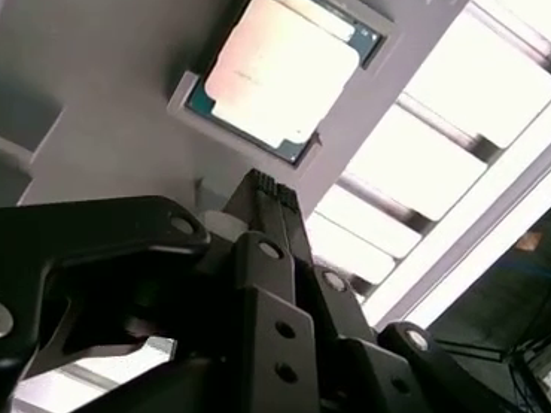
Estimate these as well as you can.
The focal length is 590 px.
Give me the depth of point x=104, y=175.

I'd say 235 mm.

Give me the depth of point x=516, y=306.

I'd say 1406 mm.

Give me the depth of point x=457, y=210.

I'd say 265 mm.

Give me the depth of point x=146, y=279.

I'd say 109 mm.

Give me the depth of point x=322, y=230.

I'd say 264 mm.

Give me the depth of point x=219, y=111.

I'd say 213 mm.

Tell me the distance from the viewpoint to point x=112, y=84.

Maybe 218 mm.

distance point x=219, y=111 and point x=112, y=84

About 42 mm.

